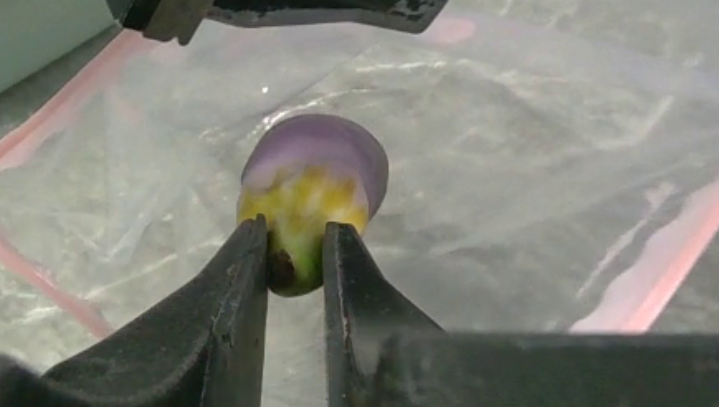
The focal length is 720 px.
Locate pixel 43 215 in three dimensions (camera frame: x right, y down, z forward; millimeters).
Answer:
(-179, 7, 399)

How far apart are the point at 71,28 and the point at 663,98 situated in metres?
0.38

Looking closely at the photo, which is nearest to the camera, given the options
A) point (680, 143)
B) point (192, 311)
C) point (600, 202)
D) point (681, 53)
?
point (192, 311)

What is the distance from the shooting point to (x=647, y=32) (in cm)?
48.2

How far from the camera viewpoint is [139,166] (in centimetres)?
41.4

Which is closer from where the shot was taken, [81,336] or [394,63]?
[81,336]

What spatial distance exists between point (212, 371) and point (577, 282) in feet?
1.09

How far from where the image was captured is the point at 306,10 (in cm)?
14.4

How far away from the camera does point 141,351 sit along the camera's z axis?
82mm

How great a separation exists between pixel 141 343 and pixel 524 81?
40.5cm

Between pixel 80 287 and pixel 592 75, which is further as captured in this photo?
pixel 592 75

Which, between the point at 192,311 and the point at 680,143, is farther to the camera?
the point at 680,143

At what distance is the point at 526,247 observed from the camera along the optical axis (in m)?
0.39

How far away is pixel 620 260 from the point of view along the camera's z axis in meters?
0.39

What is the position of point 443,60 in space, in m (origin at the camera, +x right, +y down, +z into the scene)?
(0.055, -0.094, 0.466)

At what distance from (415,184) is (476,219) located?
4.0cm

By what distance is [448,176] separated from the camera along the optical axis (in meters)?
0.41

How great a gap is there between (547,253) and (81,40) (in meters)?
0.33

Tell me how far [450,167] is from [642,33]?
17.7cm

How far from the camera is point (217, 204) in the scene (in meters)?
0.40

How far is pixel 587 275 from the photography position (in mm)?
383

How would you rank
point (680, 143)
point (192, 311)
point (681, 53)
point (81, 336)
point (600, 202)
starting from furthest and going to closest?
1. point (681, 53)
2. point (680, 143)
3. point (600, 202)
4. point (81, 336)
5. point (192, 311)

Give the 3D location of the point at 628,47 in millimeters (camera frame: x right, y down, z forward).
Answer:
(178, -104, 475)
